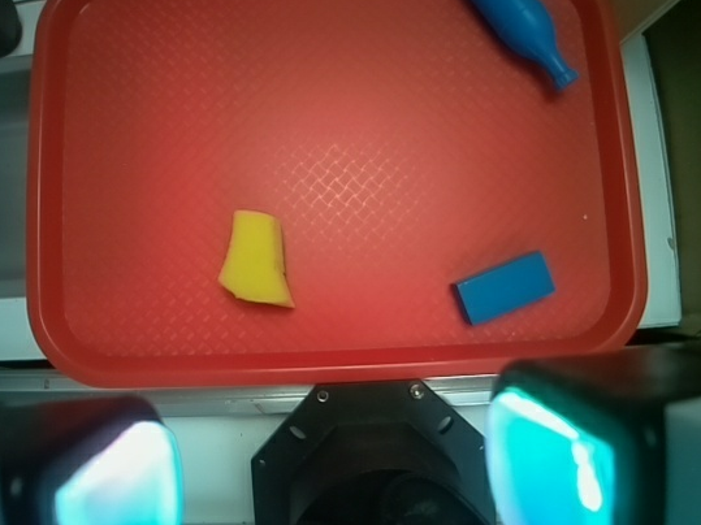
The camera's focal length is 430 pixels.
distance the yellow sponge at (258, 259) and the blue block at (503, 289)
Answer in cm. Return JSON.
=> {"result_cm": 17.2}
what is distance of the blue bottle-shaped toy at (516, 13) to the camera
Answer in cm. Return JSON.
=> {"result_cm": 30.0}
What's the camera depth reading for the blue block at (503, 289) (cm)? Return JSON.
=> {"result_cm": 30.0}
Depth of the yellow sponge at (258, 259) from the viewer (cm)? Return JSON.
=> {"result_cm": 29.5}
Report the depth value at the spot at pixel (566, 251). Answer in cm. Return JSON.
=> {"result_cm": 31.4}
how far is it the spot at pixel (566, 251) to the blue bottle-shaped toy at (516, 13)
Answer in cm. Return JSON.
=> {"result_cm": 17.4}
